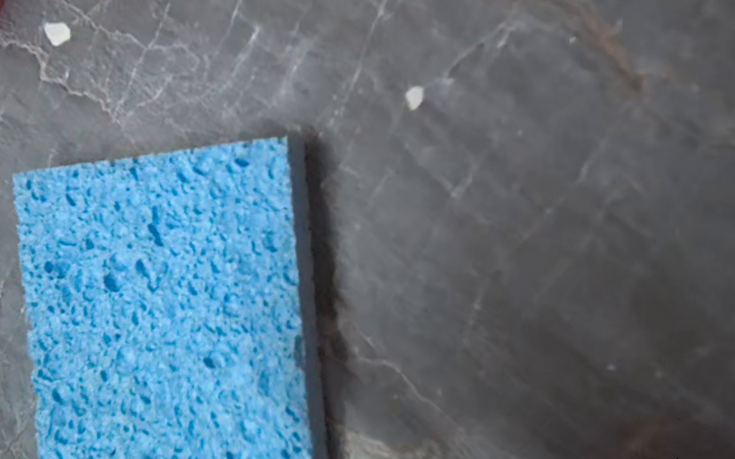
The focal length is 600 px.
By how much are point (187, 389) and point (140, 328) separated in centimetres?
1.8

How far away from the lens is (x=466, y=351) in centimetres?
14.6

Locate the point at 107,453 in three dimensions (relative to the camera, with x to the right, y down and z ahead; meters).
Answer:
(-0.067, 0.053, 0.144)

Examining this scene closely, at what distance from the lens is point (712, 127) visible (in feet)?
0.449

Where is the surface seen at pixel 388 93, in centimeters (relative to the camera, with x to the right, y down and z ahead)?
(0.3, -3.0, 14.6)

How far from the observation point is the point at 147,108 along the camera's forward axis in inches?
6.14

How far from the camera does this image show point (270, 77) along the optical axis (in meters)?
0.151

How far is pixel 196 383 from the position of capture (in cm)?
14.0

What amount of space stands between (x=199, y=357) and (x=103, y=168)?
0.050m

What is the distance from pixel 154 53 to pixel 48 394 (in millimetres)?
89

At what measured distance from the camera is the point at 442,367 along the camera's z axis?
14.7 cm

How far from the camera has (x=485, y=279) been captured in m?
0.145

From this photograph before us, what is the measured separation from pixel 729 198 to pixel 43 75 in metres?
0.170

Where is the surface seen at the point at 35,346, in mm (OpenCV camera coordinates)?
(-88, 29, 147)

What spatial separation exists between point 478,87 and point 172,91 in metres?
0.077

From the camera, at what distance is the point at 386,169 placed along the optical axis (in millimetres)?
147

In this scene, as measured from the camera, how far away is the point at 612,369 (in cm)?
14.1

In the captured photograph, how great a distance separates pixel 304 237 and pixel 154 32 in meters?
0.067
